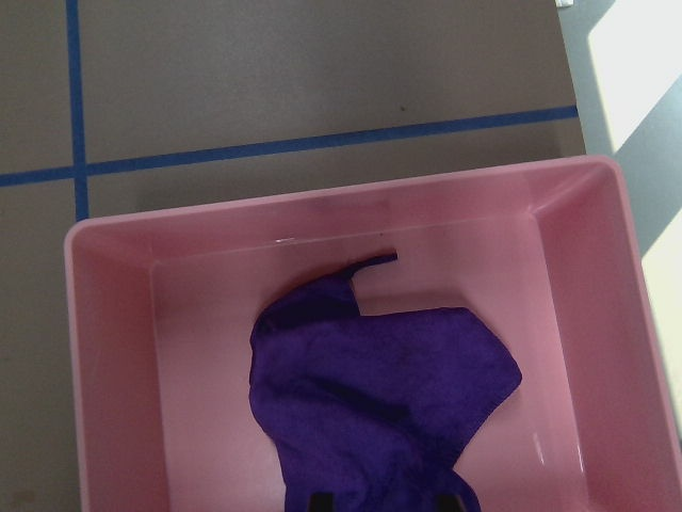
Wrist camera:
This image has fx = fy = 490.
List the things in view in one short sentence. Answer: There is a pink bin, a purple cloth, blue tape on the surface and what look like dark gripper tips.
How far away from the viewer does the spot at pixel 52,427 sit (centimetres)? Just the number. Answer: 36.3
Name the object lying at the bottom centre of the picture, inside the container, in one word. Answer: Cloth
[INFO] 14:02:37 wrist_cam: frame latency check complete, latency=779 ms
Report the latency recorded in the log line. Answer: The recorded latency is 779 ms.
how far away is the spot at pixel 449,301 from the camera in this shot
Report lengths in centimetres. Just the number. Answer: 37.5
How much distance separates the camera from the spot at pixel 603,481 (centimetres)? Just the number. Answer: 33.7
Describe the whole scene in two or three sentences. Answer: A pink plastic bin sits on a grey-brown surface marked with crossing lines of blue tape, and a crumpled purple cloth lies inside it. Dark tips, probably of a gripper, show at the bottom edge. Bright light falls on the pale area to the right.
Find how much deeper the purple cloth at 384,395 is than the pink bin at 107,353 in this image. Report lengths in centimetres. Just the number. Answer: 5.0
